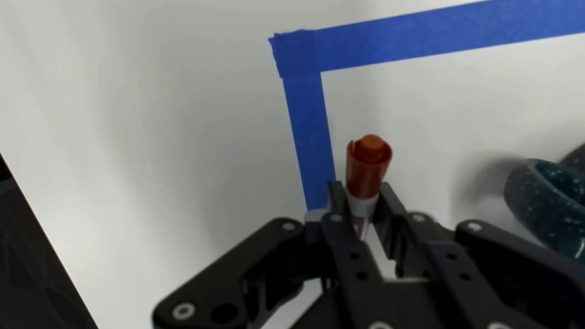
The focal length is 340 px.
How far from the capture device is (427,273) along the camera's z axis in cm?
10.0

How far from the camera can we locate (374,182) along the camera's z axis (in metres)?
0.14

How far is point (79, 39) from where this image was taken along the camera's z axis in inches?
8.27

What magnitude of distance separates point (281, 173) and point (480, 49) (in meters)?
0.14

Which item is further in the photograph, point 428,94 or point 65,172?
point 65,172

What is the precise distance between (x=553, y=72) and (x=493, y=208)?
86 millimetres

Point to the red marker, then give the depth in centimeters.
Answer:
(368, 167), 13.6 centimeters

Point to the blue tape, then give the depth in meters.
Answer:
(299,52), 0.194 meters

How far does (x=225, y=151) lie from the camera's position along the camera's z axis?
0.23 m

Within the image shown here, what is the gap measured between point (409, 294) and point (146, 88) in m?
0.20

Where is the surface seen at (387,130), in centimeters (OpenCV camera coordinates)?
(5.7, -2.1, 20.5)

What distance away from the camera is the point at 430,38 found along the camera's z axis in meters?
0.18

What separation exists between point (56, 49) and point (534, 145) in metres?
0.30

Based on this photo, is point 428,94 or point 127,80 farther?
point 127,80

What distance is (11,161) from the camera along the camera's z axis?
0.26 metres

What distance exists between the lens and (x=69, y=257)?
0.29 m

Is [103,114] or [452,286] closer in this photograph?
[452,286]

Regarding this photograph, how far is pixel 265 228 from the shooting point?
0.389 ft

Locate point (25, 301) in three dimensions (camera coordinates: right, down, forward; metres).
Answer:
(-1.147, 0.581, 1.433)
